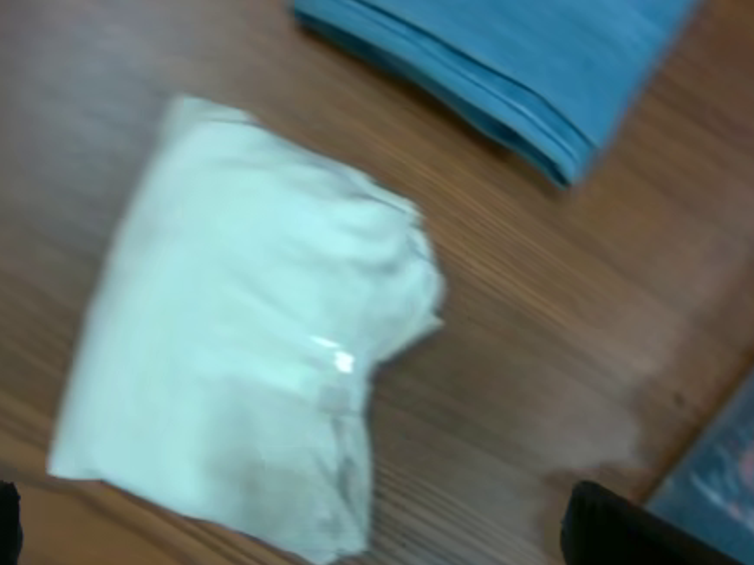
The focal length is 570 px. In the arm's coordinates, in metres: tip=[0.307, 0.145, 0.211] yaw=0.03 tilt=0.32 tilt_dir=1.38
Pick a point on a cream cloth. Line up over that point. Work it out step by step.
Cream cloth: pixel (252, 387)
Spot straight below the gripper: (268, 332)
Error right in the picture ≈ -0.008 m
Error up in the picture ≈ -0.026 m
Picture right, in the arm's axes = (cos(yaw), sin(yaw)) = (cos(0.03), sin(0.03)) = (1.000, 0.030)
Picture up, in the arm's axes = (-sin(yaw), cos(yaw)) = (-0.030, 1.000)
Move = error right · picture right + error up · picture up = -0.008 · (1.000, 0.030) + (-0.026) · (-0.030, 1.000) = (-0.007, -0.026) m
Target = tip + move = (0.307, 0.145) + (-0.007, -0.026) = (0.300, 0.119) m
Distance to move = √((-0.007)² + (-0.026)²) = 0.027 m
Lined up before the move (within 0.02 m)? 0.027 ≥ 0.02, so no
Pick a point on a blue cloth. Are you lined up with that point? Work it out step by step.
Blue cloth: pixel (503, 58)
Spot straight below the gripper: (268, 332)
Error right in the picture ≈ 0.109 m
Error up in the picture ≈ 0.127 m
Picture right, in the arm's axes = (cos(yaw), sin(yaw)) = (cos(0.03), sin(0.03)) = (1.000, 0.030)
Picture up, in the arm's axes = (-sin(yaw), cos(yaw)) = (-0.030, 1.000)
Move = error right · picture right + error up · picture up = 0.109 · (1.000, 0.030) + 0.127 · (-0.030, 1.000) = (0.105, 0.130) m
Target = tip + move = (0.307, 0.145) + (0.105, 0.130) = (0.412, 0.275) m
Distance to move = √(0.105² + 0.130²) = 0.167 m
Lined up (within 0.02 m)? 0.167 ≥ 0.02, so no
